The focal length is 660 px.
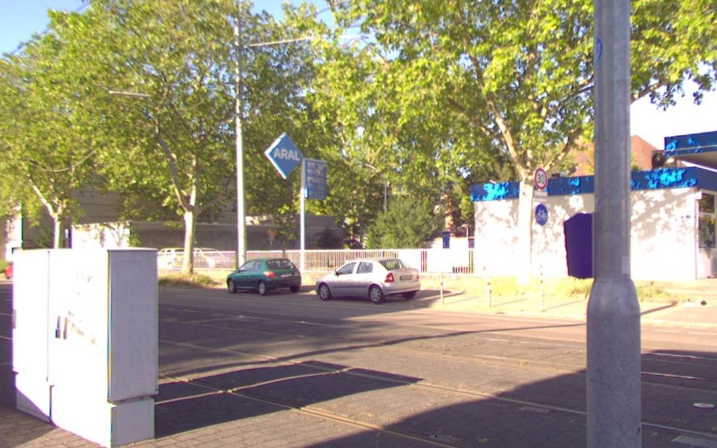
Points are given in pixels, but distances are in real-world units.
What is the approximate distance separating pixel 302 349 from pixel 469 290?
526 inches

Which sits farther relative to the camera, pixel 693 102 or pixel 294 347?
pixel 693 102

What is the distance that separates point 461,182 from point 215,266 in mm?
28003

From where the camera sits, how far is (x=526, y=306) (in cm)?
1853

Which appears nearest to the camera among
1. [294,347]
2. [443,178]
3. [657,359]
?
[657,359]

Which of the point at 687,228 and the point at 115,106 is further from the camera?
the point at 115,106

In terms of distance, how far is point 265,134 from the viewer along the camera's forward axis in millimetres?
32301

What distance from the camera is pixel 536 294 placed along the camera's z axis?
20.2m

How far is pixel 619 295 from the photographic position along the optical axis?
1826cm

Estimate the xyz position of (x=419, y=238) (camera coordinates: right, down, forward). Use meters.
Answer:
(3.07, 0.68, 32.86)

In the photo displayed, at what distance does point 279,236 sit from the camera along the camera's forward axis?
53.3m

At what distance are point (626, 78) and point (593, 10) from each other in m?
0.21

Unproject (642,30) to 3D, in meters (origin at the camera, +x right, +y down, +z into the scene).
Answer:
(0.82, -0.55, 1.86)

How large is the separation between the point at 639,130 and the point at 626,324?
44.6 ft

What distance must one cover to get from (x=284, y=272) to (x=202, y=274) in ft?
41.4

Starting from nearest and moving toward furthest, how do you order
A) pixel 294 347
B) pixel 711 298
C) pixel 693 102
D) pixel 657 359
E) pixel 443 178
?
pixel 657 359 < pixel 294 347 < pixel 711 298 < pixel 693 102 < pixel 443 178

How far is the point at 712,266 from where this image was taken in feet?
74.1

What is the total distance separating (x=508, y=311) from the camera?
699 inches

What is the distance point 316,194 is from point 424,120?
11.6 m

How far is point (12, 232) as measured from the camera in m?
67.6

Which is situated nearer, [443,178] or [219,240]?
[219,240]

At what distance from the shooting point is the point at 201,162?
36.7 m

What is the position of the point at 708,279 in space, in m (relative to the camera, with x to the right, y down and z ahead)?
(12.38, 1.91, 22.22)
